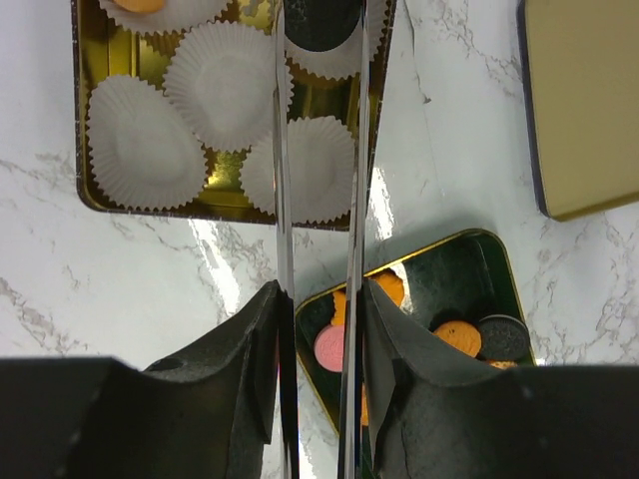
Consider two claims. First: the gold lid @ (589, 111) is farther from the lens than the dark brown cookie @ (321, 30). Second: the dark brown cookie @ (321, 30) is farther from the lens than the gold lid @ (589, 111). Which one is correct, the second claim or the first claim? the first claim
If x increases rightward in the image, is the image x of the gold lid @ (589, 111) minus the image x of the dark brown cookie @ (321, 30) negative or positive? positive
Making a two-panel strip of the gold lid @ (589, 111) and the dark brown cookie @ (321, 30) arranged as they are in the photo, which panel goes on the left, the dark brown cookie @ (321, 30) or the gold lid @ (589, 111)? the dark brown cookie
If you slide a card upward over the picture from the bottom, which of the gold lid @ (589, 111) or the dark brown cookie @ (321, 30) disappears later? the dark brown cookie
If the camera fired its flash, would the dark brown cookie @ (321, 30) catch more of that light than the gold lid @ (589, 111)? yes
